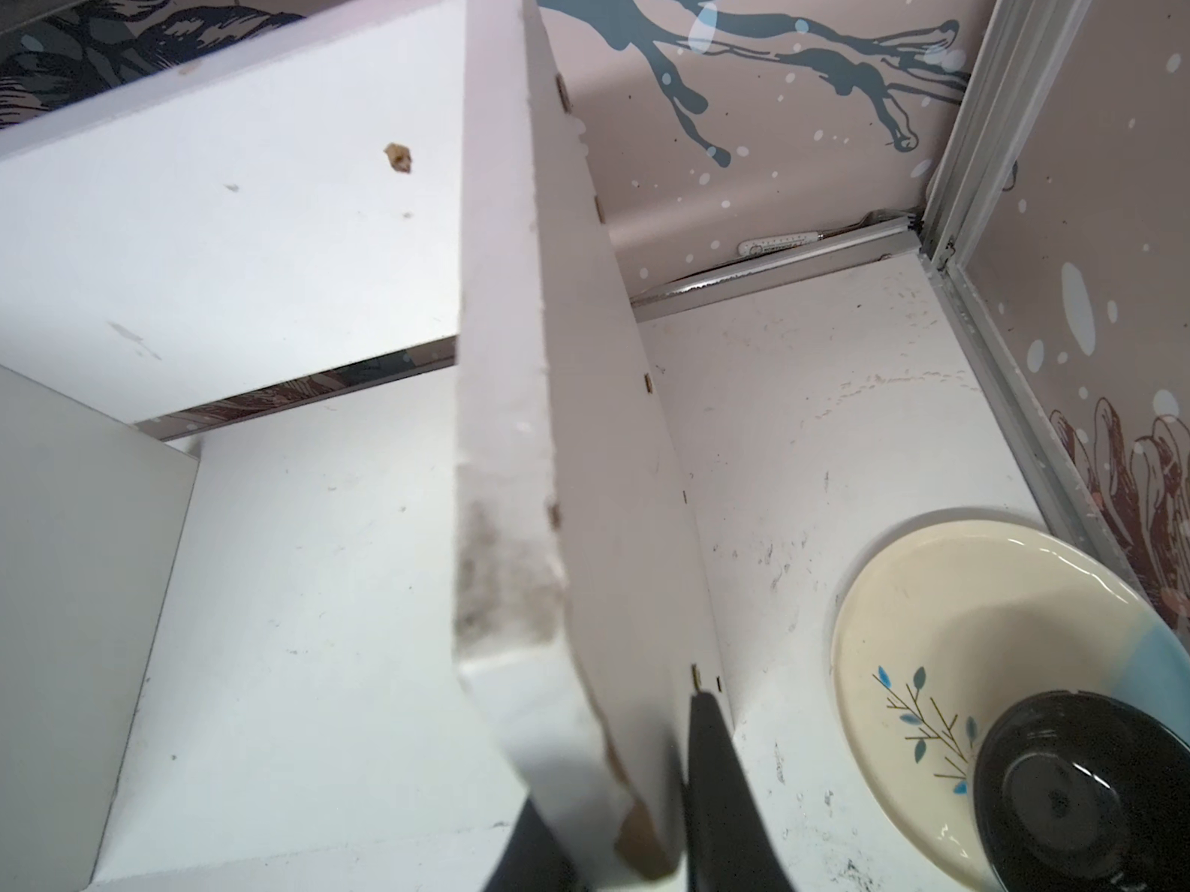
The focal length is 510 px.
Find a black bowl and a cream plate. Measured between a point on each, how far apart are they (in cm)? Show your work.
Black bowl: at (1104, 809), depth ≈ 28.1 cm
Cream plate: at (983, 618), depth ≈ 34.7 cm
Gap across the image ≈ 8.0 cm
Depth gap = 34.7 − 28.1 = 6.6 cm
Total distance = √(gap across the image² + depth gap²) = √(8.0² + 6.6²) = 10.4 cm
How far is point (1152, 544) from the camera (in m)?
0.36
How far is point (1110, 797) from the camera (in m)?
0.28
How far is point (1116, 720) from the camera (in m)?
0.27
